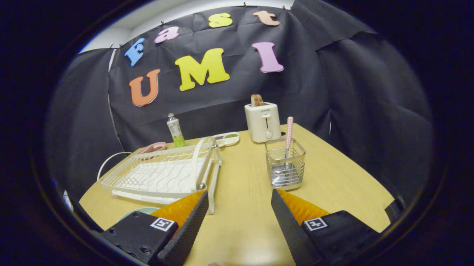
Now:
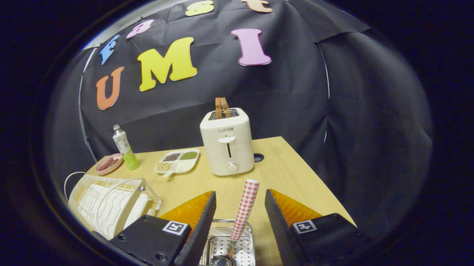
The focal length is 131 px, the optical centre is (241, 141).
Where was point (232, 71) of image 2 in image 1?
[256, 77]
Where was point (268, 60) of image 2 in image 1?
[281, 68]
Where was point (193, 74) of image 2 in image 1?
[226, 78]
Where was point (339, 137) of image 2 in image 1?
[340, 124]
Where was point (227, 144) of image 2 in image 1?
[266, 119]
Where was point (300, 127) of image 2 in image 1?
[309, 118]
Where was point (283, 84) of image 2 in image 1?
[294, 86]
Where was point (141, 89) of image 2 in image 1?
[181, 89]
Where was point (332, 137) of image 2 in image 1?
[335, 125]
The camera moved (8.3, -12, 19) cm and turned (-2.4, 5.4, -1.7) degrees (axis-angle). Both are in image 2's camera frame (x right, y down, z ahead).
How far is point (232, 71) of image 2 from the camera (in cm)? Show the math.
In image 1: (256, 77)
Lens distortion: too large to triangulate
Estimated depth: about 51.6 cm
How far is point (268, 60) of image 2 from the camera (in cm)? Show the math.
In image 1: (281, 68)
Lens distortion: too large to triangulate
Estimated depth: about 49.7 cm
